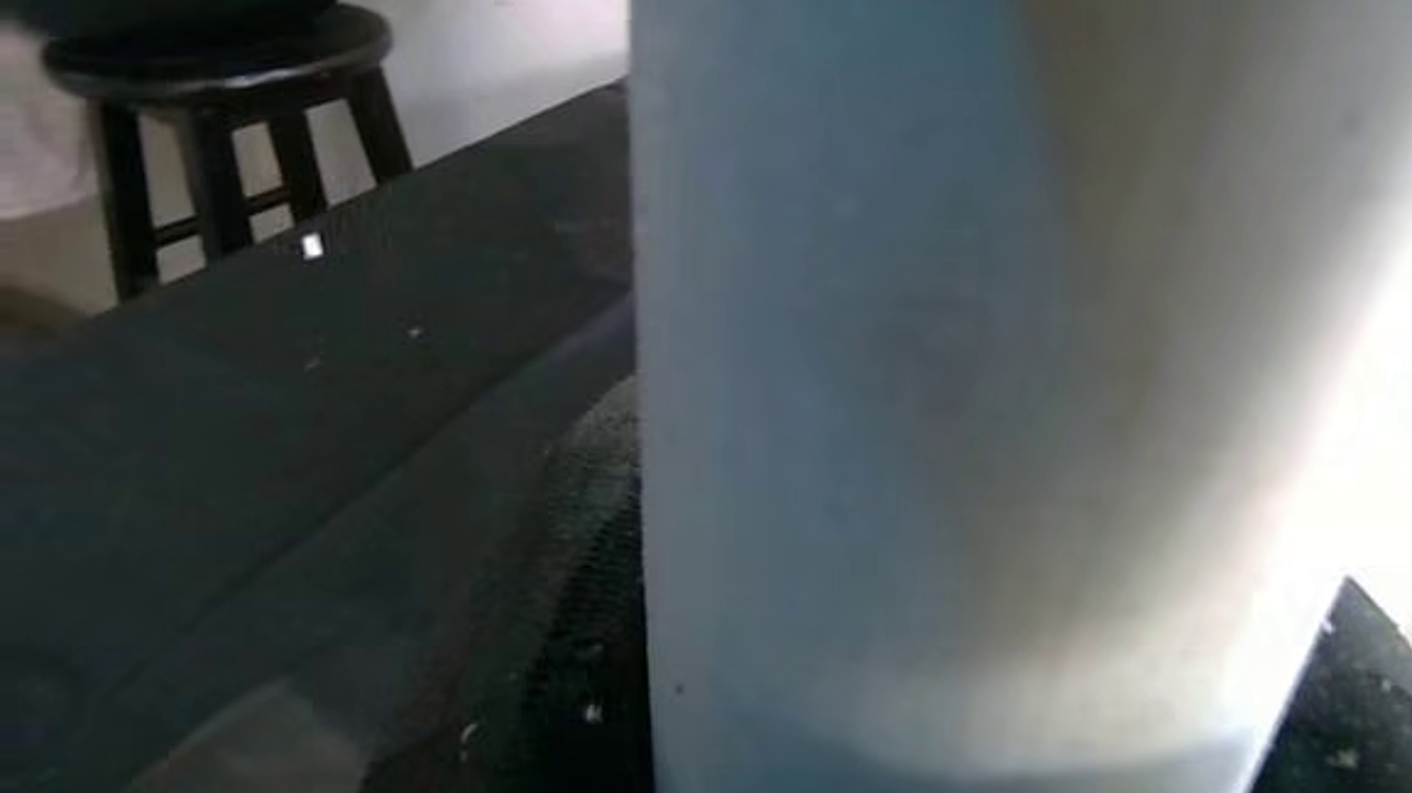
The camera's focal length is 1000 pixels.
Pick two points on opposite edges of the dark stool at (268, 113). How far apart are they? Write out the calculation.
Actual span ≈ 25.4 cm
Edges: (99, 168), (384, 77)
Apparent span = sqrt((384 - 99)^2 + (168 - 77)^2) = 299 px
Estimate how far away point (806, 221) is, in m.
0.053
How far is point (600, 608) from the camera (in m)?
0.062
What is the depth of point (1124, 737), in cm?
6.0
